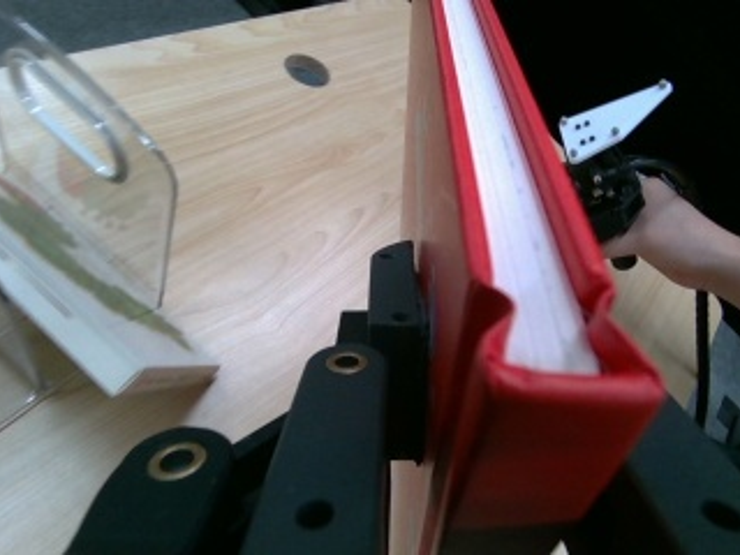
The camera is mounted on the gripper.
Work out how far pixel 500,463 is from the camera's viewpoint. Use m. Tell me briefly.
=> Pixel 500,463 sits 0.054 metres from the camera.
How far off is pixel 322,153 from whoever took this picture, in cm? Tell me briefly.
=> The z-distance from the camera to pixel 322,153 is 47.7 centimetres.
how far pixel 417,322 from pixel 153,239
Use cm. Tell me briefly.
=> The 3D distance between pixel 417,322 and pixel 153,239 comes to 23.2 centimetres.
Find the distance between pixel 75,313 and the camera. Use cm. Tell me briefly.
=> Relative to the camera, pixel 75,313 sits at a depth of 20.7 centimetres.
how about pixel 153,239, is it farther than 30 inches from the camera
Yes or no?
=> no
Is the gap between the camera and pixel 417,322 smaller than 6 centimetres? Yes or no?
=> no
